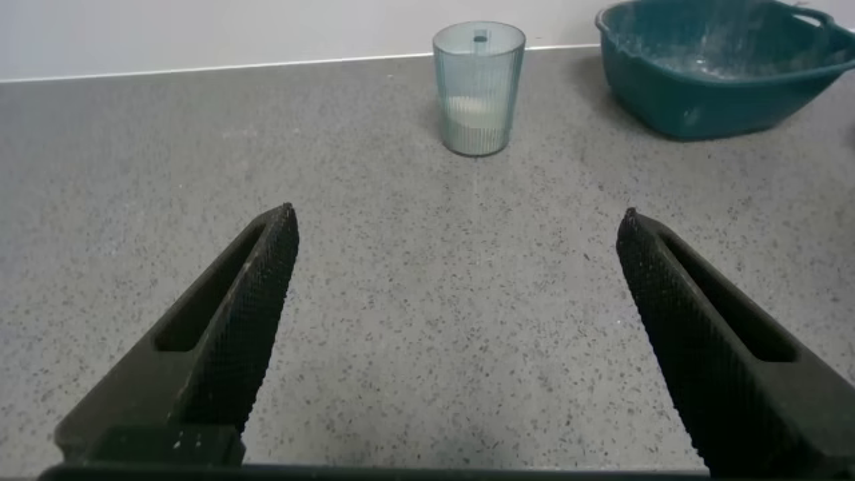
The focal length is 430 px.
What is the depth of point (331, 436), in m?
0.256
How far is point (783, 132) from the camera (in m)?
0.437
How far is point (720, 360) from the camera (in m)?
0.078
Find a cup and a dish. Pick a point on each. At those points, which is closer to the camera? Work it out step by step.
Cup: at (477, 88), depth: about 38.4 cm
Dish: at (723, 60), depth: about 51.0 cm
Comparison: 38.4 < 51.0
Closer: cup
